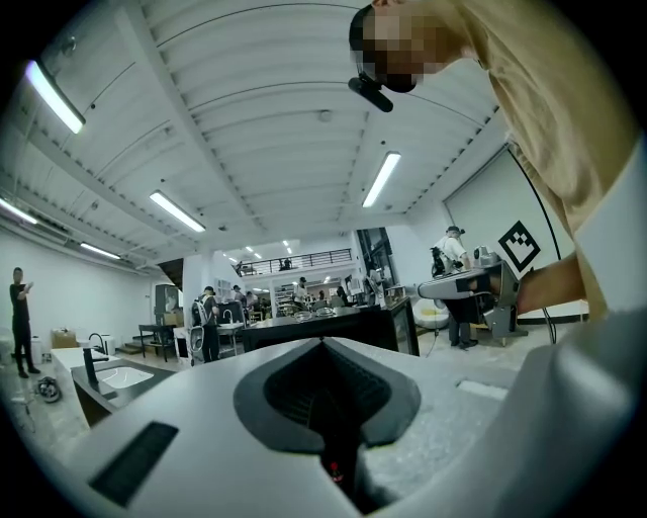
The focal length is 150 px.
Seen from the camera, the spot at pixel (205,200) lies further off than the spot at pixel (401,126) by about 69 cm.
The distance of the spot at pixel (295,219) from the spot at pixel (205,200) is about 195 cm.
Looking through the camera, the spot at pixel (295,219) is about 357 cm away.
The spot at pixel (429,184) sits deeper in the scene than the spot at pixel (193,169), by 132 cm.
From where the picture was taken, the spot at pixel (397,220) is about 414 cm away.
